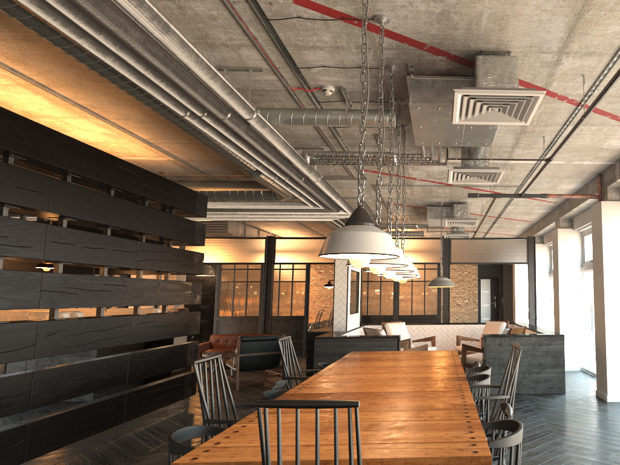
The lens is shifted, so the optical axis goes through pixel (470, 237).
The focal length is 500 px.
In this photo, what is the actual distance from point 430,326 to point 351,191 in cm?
366

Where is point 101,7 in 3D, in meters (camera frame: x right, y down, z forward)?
(-1.72, -1.07, 2.35)

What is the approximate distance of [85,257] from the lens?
4481 millimetres

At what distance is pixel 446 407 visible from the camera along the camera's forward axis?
2675 millimetres

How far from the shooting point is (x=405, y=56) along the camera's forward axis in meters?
3.64

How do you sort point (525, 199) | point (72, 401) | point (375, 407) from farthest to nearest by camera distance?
point (525, 199)
point (72, 401)
point (375, 407)

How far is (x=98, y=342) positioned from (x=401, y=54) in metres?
3.87

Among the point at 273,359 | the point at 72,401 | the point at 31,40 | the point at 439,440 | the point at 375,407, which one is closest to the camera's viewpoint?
the point at 439,440

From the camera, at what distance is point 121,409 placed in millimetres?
4998

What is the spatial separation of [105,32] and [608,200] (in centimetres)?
580

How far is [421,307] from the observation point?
12.4m

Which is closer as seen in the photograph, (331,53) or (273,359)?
(331,53)

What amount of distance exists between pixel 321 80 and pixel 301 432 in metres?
2.84

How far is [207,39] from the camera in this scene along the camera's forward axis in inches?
133

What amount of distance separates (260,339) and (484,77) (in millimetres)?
6120

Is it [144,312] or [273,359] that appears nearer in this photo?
[144,312]

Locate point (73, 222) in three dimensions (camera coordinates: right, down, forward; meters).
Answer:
(-3.63, -0.14, 4.61)

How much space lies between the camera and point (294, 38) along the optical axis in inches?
133

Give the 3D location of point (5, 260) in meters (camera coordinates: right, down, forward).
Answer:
(-5.82, 0.29, 6.31)

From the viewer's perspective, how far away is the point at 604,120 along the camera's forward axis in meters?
4.99

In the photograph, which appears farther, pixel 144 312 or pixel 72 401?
pixel 144 312

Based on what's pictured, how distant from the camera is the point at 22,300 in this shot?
3803 mm

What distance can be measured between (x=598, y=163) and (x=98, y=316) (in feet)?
19.0
